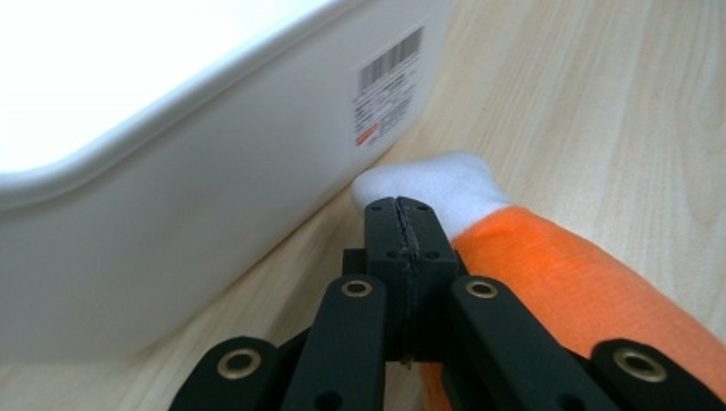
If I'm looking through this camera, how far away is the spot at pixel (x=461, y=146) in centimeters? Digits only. 16.1
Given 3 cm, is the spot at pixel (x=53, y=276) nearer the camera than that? no
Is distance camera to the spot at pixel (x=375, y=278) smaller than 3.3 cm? no
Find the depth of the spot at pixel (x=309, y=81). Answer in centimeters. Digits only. 7.9
